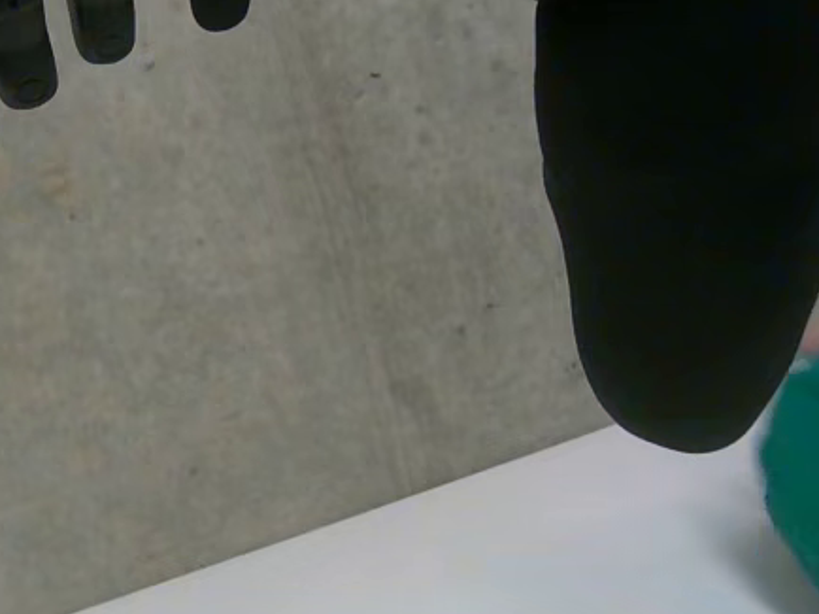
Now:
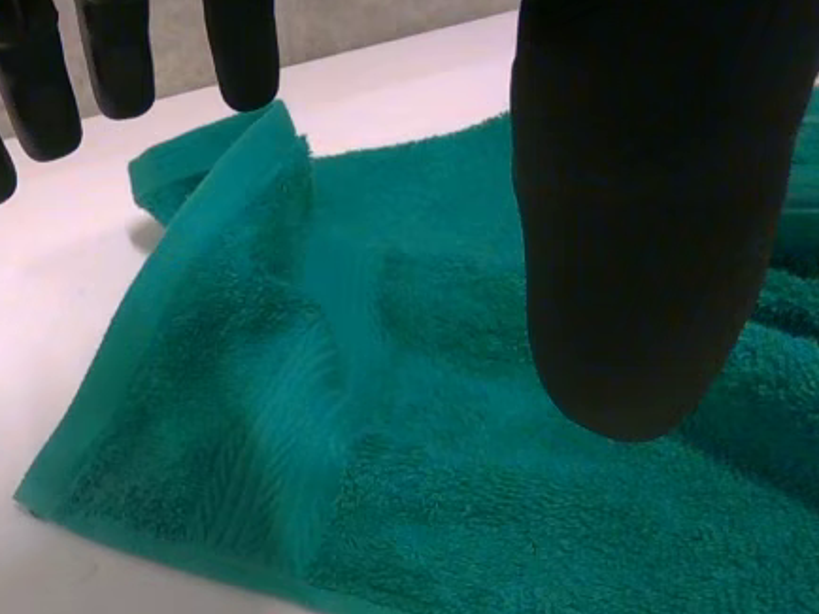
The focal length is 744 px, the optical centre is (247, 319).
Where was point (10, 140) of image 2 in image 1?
[156, 589]
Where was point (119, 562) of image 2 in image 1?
out of view
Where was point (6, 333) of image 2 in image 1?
out of view
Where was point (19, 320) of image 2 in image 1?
out of view
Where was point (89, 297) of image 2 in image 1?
out of view
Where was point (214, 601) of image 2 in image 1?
out of view
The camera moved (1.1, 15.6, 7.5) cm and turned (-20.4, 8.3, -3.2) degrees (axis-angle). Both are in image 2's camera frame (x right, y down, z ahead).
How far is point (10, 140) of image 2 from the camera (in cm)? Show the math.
Same point in image 1: (156, 589)
Lens distortion: small
With the camera's turn undone = (156, 589) rotated by (20.4, -8.3, 3.2) degrees = (44, 308)
Parallax in y = 308 - 140 = 168 px
Pixels from centre = 308 - 319 = -11 px
Depth = (focal length × move down - pixels from centre × move ahead) / parallax = (744 × 15.6 - (-11) × 7.5) / 168 = (11606.4 - (-82.5)) / 168 = 11688.9 / 168 = 69.6 cm
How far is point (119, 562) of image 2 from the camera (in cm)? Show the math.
Same point in image 1: out of view, so can't triangulate
Depth by eye ≈ 21.8 cm
